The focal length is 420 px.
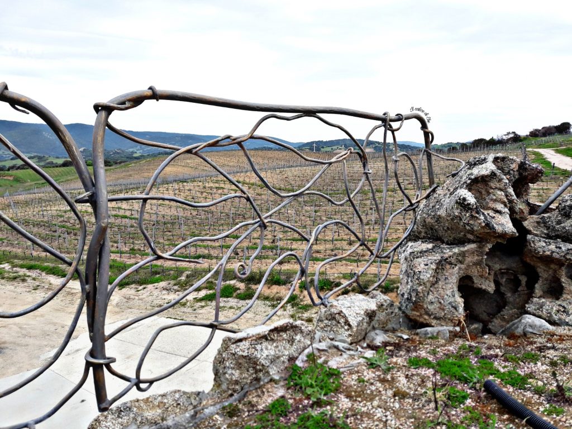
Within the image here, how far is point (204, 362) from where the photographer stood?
4.91 metres

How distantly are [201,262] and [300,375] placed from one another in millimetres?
1014

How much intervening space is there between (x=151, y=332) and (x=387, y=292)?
13.0ft

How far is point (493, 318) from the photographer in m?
4.21

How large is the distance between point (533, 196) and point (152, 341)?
1971 cm

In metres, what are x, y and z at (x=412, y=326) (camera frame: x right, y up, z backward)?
(1.18, -1.05, -3.93)

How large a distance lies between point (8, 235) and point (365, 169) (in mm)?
23844

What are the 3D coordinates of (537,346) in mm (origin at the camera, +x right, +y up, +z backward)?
(1914, -1001, -3195)

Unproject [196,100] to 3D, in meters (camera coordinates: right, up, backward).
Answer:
(-0.53, 0.68, -2.50)

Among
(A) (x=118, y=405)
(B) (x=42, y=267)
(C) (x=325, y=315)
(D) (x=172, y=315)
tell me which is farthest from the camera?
(B) (x=42, y=267)

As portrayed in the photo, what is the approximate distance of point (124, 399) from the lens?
3.90 m

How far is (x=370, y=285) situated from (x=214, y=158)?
2063 inches

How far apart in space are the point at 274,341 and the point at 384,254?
1.65 metres

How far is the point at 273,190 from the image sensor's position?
3.04 meters

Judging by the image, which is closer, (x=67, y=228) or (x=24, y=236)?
(x=24, y=236)

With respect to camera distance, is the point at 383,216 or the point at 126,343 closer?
the point at 383,216

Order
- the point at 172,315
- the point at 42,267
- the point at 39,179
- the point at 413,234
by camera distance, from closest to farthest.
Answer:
the point at 413,234 < the point at 172,315 < the point at 42,267 < the point at 39,179

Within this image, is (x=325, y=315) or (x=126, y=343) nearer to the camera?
(x=325, y=315)

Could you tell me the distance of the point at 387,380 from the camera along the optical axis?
2.76 metres

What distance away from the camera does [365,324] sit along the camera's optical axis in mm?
3535

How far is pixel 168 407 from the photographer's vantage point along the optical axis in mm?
2494

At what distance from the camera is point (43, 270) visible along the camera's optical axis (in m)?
13.4

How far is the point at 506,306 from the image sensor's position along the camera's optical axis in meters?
4.25
